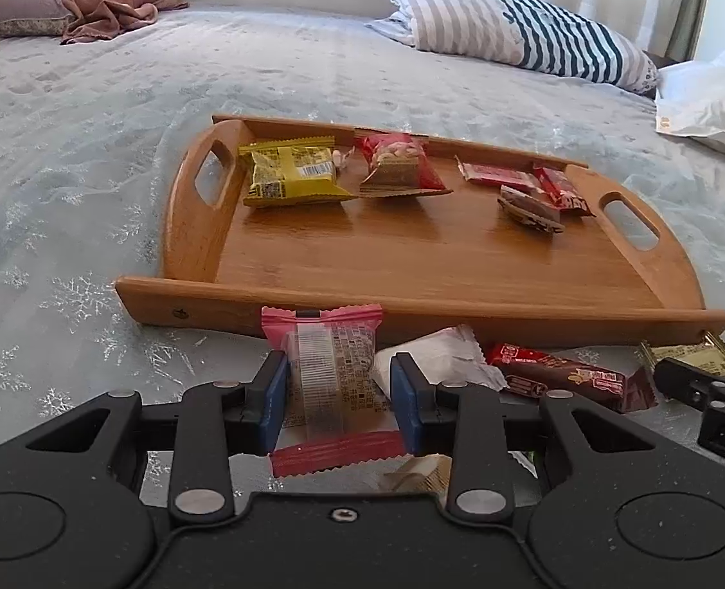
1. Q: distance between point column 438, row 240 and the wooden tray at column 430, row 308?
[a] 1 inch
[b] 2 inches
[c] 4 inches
[c] 4 inches
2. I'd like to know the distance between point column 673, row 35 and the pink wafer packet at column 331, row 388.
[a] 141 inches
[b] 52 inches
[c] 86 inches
[c] 86 inches
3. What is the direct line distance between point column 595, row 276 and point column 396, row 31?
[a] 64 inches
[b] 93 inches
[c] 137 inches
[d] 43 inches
[d] 43 inches
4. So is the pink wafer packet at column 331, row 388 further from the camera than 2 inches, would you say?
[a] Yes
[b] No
[a] Yes
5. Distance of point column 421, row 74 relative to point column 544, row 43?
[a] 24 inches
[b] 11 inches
[a] 24 inches
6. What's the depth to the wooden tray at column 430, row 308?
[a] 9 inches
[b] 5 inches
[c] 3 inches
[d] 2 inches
[a] 9 inches
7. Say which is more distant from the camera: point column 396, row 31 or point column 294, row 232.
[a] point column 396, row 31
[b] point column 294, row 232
[a] point column 396, row 31
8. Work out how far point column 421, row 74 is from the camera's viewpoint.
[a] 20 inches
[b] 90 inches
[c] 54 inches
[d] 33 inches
[d] 33 inches
